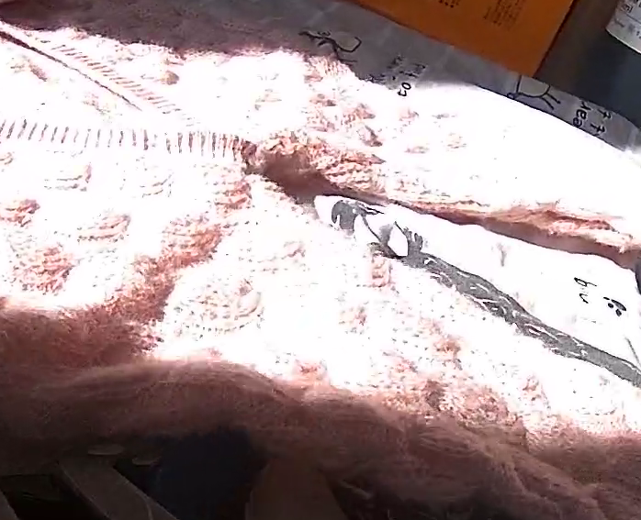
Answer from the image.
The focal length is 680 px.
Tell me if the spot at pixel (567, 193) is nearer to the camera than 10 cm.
No.

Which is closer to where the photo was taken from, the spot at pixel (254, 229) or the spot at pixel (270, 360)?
The spot at pixel (270, 360) is closer to the camera.

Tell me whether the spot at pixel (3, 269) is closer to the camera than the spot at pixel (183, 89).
Yes.

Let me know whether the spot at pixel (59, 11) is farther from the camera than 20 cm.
Yes.

